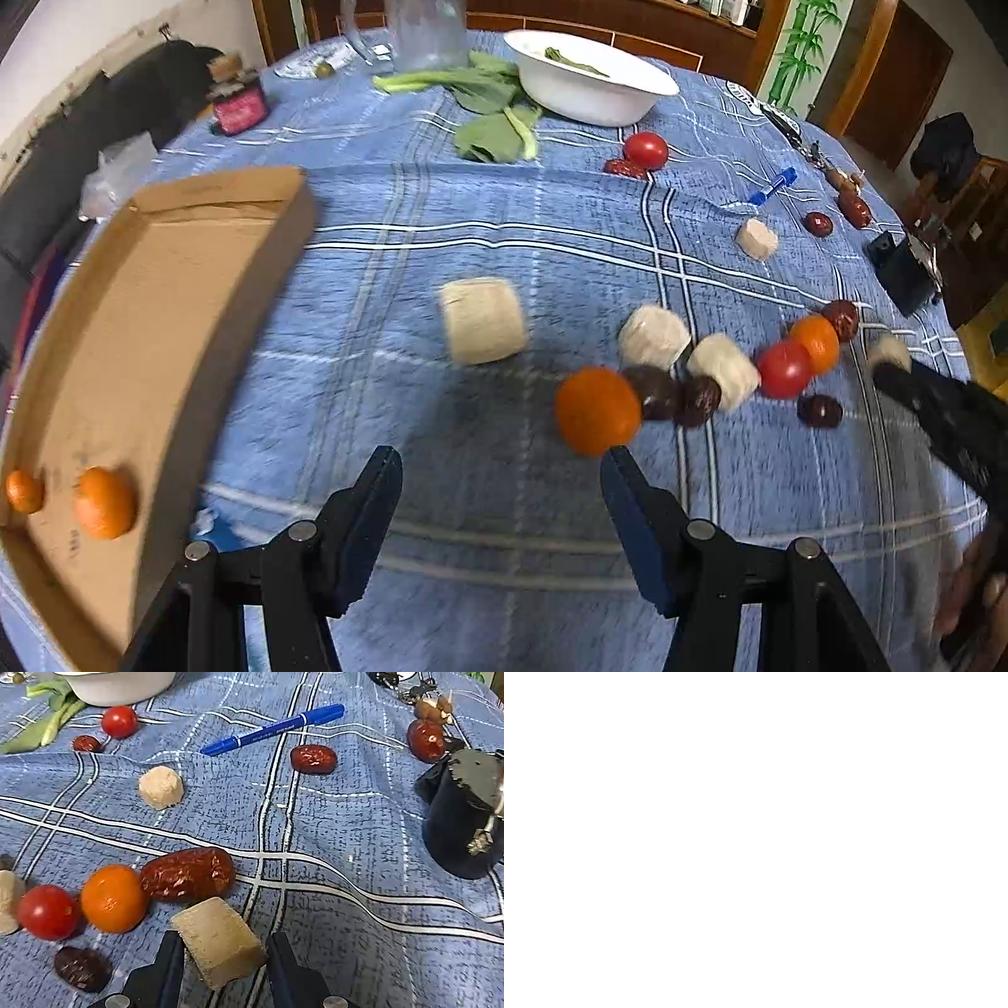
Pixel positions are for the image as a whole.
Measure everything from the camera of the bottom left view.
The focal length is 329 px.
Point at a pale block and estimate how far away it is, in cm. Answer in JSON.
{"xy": [219, 941], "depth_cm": 10.6}
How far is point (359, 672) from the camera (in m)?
0.302
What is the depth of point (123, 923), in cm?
14.5
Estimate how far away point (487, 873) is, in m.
0.146
